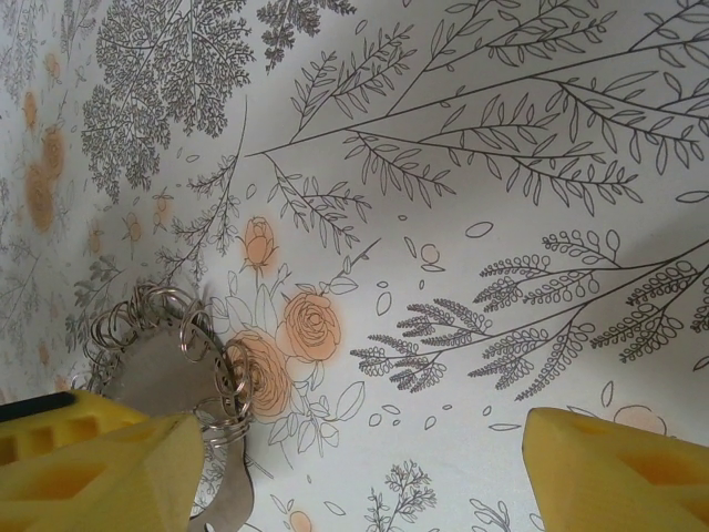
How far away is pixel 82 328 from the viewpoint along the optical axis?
0.912ft

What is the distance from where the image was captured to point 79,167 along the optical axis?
248mm

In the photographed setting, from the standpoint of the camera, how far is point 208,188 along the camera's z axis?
18.3 centimetres

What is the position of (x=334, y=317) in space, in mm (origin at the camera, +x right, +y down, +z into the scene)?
(-8, 18, 154)

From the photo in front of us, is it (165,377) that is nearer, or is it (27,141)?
(165,377)

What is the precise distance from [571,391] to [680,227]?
0.155 feet

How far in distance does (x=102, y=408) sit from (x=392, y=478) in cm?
11.1

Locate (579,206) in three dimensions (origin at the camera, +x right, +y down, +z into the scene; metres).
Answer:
(0.054, -0.014, 0.104)

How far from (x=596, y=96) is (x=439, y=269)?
0.192 feet

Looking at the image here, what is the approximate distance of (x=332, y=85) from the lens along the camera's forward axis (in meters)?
0.140

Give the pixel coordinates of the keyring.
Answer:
[166, 377]

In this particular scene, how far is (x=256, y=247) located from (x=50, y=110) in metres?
0.191

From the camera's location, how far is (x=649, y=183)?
0.095m

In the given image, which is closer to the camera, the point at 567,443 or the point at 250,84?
the point at 567,443

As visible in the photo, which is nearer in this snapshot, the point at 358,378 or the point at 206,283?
the point at 358,378

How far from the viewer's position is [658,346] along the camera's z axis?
3.88 inches

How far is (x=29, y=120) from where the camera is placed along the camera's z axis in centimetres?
27.9

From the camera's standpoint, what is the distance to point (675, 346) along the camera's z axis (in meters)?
0.097
